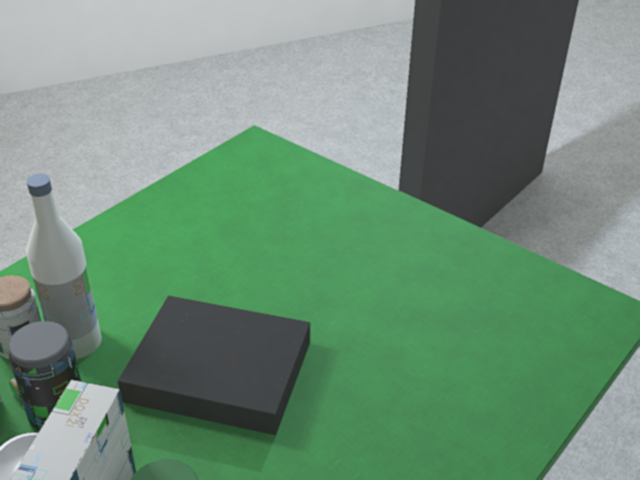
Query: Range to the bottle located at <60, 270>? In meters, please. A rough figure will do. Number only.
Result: 1.2
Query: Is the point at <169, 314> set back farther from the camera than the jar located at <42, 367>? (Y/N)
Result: Y
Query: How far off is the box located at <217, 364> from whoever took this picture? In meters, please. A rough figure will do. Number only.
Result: 1.2
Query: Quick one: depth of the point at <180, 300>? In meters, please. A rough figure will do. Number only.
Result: 1.3
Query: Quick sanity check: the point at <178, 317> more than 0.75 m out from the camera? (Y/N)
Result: Y
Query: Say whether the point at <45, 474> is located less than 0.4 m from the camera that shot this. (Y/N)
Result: N
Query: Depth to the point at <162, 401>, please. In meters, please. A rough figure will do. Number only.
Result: 1.2
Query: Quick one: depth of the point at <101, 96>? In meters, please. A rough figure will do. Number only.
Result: 3.2
